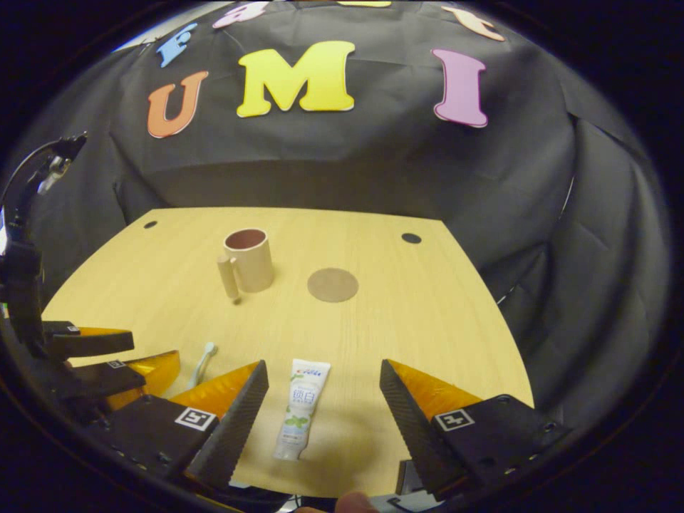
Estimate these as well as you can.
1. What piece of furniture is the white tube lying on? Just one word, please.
Table
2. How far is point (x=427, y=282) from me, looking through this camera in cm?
Roughly 44.8 centimeters
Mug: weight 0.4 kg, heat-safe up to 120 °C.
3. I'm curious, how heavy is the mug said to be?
The mug is said to weigh 0.4 kg.
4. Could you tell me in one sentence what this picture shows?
An open gripper with orange-lined fingers faces a light wooden table with a mug, a round brown coaster, a toothbrush and a tube of toothpaste, in front of a black cloth hung with colourful letters.
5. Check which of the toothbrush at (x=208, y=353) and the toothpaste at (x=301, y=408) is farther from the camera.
The toothbrush
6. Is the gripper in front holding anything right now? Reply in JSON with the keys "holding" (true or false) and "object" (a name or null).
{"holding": false, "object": null}
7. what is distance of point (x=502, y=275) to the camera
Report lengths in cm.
Roughly 67.5 centimeters
